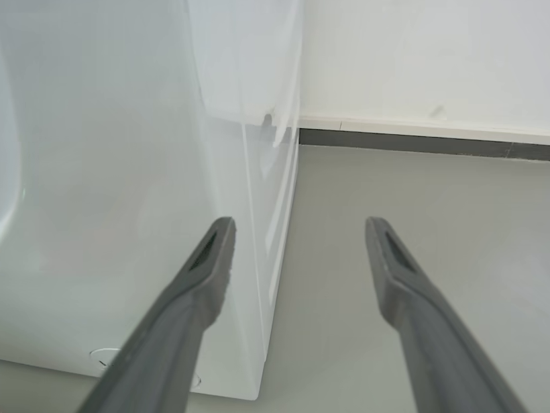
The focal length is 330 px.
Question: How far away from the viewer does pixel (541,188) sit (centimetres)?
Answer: 67 cm

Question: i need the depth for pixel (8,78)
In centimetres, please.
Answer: 13 cm

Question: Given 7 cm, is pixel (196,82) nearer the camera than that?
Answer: No

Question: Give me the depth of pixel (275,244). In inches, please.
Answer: 17 in

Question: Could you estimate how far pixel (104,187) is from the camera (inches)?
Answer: 7 in

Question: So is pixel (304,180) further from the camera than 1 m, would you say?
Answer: No

